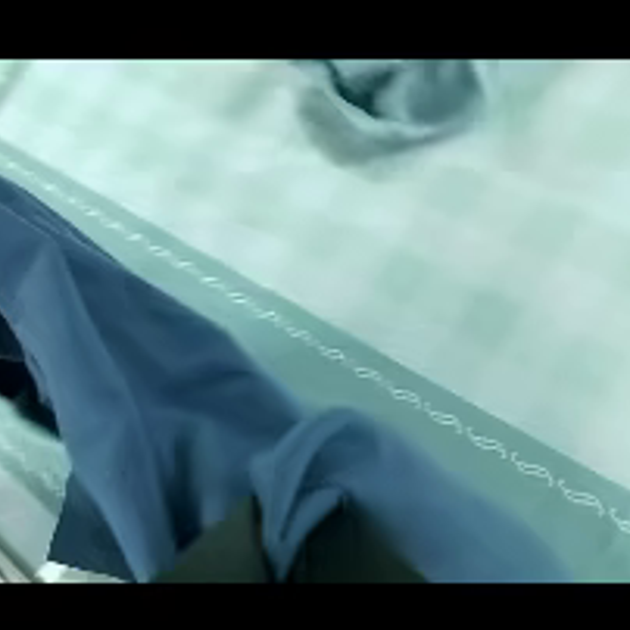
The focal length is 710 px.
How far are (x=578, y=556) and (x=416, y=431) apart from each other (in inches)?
5.28

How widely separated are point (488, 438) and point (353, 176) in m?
0.249

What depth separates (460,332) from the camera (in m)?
0.536

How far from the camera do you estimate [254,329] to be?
0.607m

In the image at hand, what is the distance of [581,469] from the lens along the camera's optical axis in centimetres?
47.3

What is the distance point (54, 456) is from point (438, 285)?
0.393m

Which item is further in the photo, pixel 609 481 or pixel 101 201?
pixel 101 201

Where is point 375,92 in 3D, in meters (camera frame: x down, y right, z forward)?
(-0.182, 0.049, 0.602)

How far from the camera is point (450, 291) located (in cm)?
54.9

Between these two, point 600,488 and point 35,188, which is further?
point 35,188

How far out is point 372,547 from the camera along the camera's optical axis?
0.147 m

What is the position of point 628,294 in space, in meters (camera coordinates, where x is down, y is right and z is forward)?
(-0.013, 0.212, 0.498)

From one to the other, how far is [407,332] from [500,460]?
0.390 feet

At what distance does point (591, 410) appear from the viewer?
48.3cm

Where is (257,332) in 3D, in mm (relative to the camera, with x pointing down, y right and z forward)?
(15, -49, 605)

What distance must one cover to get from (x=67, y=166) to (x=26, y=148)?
0.237 ft

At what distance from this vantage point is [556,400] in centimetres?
49.3

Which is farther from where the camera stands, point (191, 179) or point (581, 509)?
point (191, 179)

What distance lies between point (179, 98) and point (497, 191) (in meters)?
0.342

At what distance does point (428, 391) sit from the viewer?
0.531 metres

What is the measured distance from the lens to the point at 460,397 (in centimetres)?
52.1
